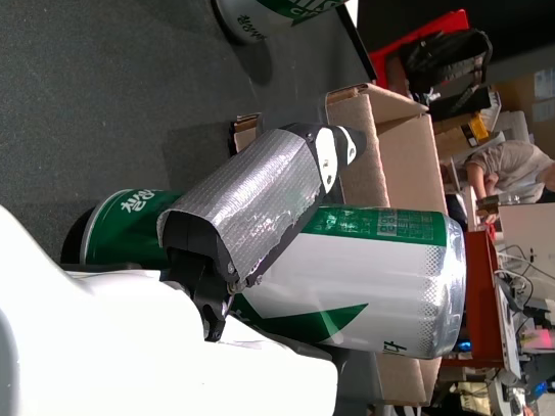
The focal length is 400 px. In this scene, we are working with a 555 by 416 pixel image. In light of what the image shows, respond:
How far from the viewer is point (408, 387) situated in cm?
22.1

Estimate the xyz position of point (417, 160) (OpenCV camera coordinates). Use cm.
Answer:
(13.9, -4.6, 39.5)

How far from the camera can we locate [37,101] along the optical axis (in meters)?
0.147

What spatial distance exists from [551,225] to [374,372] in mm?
1637

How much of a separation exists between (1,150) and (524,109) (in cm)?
438.2

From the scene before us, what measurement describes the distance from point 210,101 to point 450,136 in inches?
149.90

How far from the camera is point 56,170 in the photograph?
14.9 cm

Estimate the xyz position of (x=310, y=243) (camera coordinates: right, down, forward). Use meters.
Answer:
(0.011, 0.012, 0.137)

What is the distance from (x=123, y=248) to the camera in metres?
0.143

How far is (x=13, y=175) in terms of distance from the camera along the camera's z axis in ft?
0.445

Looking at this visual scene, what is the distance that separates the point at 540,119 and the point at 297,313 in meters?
4.376

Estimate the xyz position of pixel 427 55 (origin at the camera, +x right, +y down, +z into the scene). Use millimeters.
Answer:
(606, -614, 1618)

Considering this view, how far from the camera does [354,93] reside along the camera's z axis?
0.211m

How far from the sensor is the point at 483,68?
5.350 feet

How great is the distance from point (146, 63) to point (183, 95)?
1.03 inches

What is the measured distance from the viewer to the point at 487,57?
1.590m

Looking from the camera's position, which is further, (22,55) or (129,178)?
(129,178)

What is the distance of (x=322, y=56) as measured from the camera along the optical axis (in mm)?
428

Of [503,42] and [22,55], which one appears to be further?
[503,42]

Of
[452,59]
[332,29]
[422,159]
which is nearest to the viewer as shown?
[422,159]

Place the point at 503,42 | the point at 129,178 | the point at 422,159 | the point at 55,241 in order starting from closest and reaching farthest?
1. the point at 55,241
2. the point at 129,178
3. the point at 422,159
4. the point at 503,42

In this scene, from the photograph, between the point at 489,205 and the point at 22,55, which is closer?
the point at 22,55

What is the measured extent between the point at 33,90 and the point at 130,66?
5.2 centimetres
